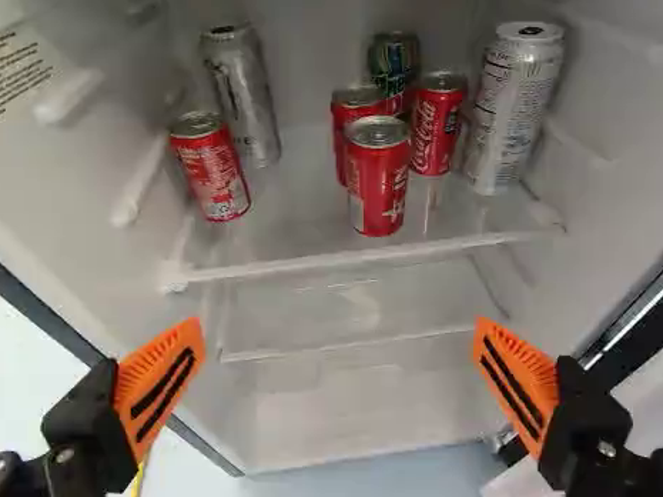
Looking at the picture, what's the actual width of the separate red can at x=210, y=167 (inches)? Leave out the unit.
2.1

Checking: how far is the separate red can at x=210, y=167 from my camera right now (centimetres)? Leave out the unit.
32.8

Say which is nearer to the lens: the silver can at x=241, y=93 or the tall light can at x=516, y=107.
tall light can

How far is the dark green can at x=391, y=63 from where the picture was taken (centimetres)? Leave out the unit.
41.0

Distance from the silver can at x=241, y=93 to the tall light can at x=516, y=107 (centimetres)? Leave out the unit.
27.8

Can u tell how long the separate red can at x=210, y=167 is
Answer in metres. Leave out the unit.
0.110

